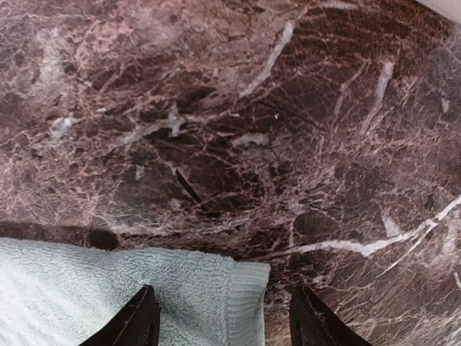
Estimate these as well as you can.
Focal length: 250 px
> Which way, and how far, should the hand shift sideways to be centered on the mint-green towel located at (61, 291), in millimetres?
left: 81
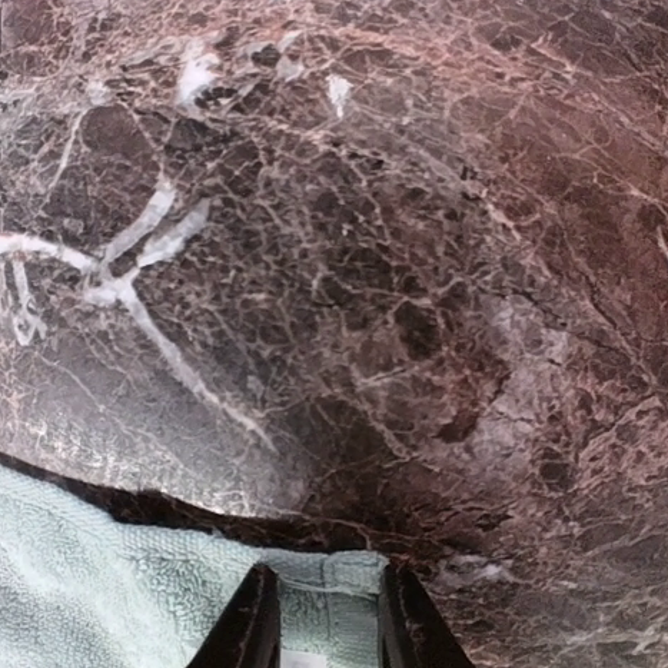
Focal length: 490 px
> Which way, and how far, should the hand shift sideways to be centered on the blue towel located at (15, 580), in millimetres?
left: 87
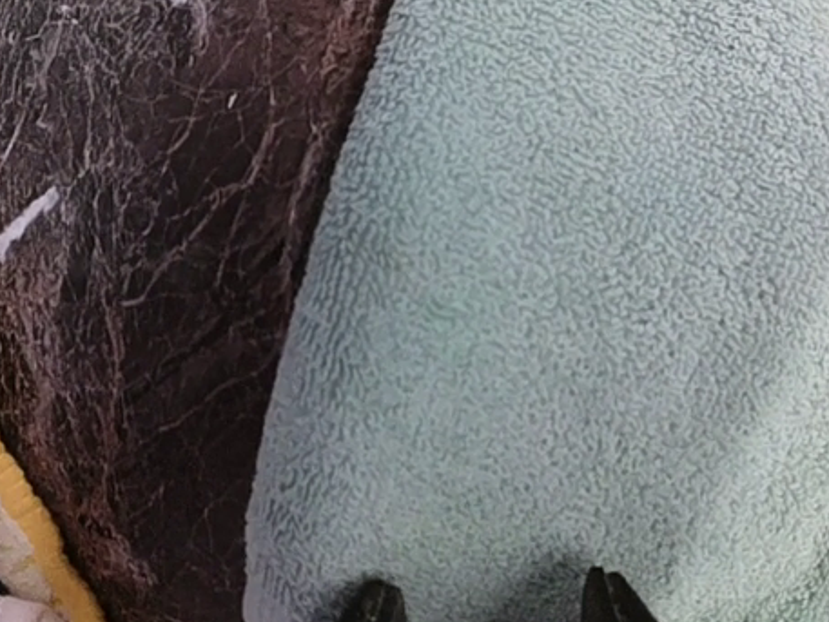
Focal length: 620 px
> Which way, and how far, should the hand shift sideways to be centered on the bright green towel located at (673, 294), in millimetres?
right: 28
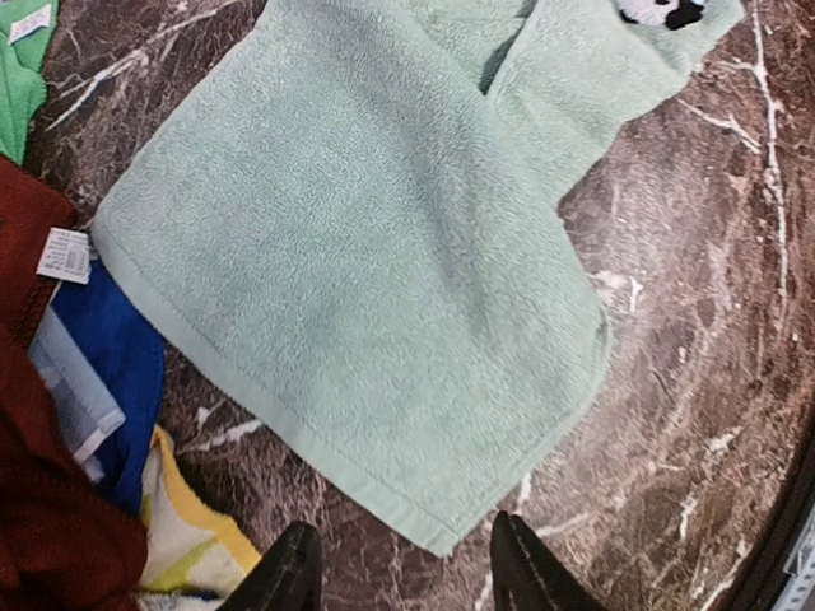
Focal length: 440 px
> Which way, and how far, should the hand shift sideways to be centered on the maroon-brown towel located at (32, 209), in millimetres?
left: 190
